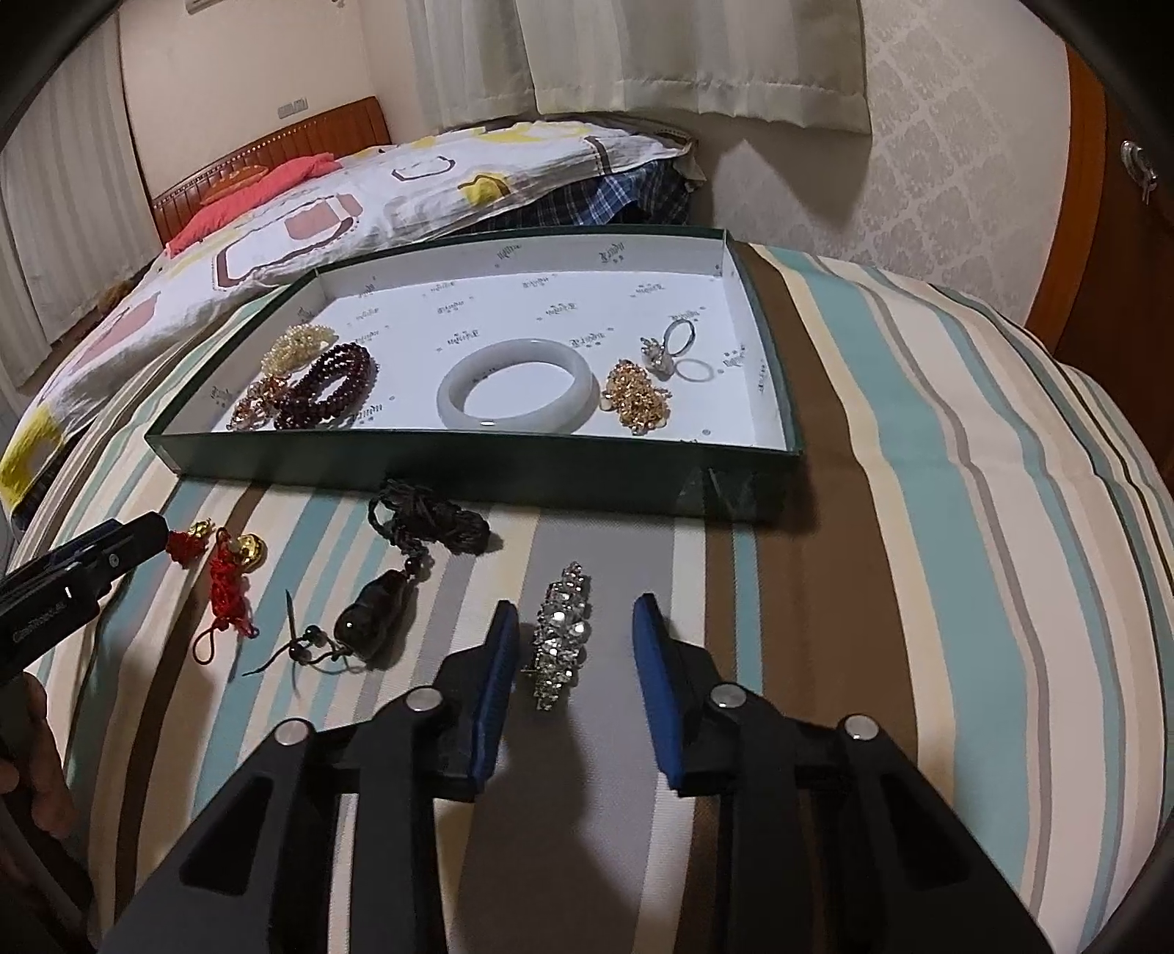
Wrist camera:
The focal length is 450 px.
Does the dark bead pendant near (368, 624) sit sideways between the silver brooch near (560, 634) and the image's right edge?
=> no
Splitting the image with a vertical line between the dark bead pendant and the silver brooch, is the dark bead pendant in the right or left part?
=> left
